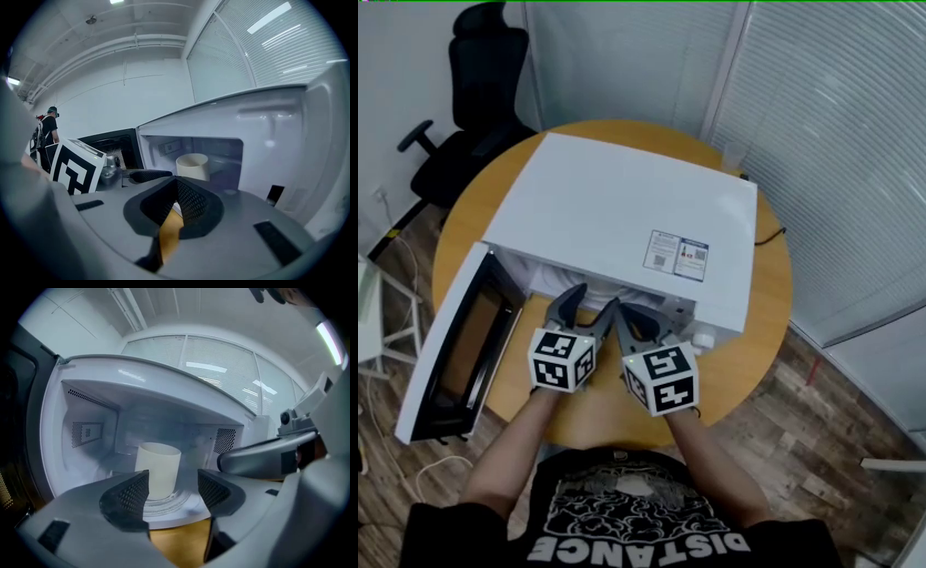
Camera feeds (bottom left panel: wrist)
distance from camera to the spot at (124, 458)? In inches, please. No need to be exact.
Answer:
Roughly 11 in.
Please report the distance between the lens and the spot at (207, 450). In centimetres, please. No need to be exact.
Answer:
Roughly 21 cm.
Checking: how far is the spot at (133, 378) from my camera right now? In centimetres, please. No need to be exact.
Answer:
Roughly 7 cm.
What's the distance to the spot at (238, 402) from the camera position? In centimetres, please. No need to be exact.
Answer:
Roughly 11 cm.
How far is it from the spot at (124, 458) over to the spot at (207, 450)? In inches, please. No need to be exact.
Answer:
Roughly 12 in.
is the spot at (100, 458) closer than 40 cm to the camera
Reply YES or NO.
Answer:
YES.
